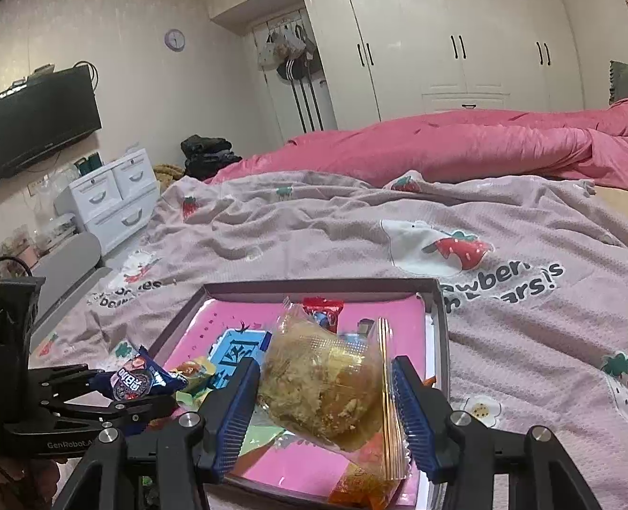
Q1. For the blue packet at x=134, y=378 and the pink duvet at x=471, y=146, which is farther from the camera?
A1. The pink duvet

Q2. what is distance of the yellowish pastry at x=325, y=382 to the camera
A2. 9.6 cm

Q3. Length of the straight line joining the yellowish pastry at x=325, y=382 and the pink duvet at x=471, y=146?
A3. 68.6 cm

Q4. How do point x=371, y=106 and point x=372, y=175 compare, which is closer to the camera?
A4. Point x=372, y=175

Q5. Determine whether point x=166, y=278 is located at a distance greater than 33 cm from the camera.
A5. Yes

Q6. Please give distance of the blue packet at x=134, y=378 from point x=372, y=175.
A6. 59.3 cm

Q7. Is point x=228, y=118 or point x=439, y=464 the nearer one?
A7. Point x=439, y=464

